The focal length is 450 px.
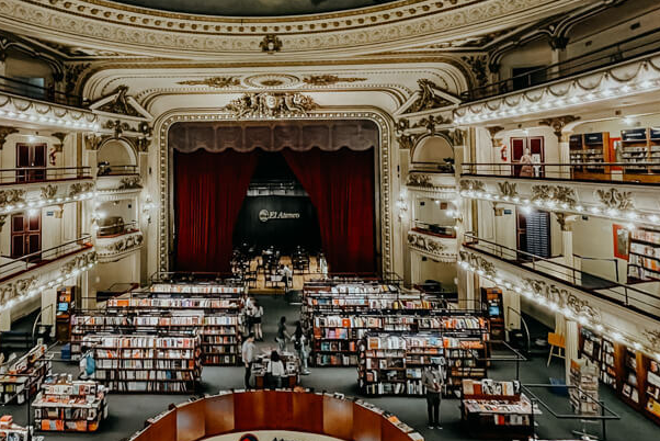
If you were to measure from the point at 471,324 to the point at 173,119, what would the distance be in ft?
38.7

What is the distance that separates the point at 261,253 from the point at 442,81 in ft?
31.8

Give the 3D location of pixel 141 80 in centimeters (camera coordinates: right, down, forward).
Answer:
(-557, -413, 1244)

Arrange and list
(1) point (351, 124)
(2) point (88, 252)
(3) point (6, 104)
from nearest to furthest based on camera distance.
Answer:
(3) point (6, 104) → (2) point (88, 252) → (1) point (351, 124)

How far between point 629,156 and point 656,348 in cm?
516

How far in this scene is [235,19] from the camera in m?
10.3

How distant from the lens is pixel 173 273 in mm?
15898

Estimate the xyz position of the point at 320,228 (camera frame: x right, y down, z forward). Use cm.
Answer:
(-50, 26, 1766)

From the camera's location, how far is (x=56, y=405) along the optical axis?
741 centimetres

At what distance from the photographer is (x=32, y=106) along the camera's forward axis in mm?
9076

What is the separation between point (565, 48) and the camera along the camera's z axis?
10.7 m

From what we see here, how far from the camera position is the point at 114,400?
869cm

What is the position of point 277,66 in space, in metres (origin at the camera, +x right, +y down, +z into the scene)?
(-1.46, -4.16, 11.91)

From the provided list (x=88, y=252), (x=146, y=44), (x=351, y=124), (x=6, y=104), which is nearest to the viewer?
(x=6, y=104)

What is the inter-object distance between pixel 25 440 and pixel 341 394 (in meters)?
5.55

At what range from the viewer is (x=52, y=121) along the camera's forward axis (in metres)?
9.83

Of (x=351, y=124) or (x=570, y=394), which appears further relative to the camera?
(x=351, y=124)

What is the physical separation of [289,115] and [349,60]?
13.5ft

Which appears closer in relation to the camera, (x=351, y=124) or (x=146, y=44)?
(x=146, y=44)

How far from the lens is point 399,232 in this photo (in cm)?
1649

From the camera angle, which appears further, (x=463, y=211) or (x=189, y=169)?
(x=189, y=169)

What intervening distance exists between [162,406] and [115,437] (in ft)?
3.86

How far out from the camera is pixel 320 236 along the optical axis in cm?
1916
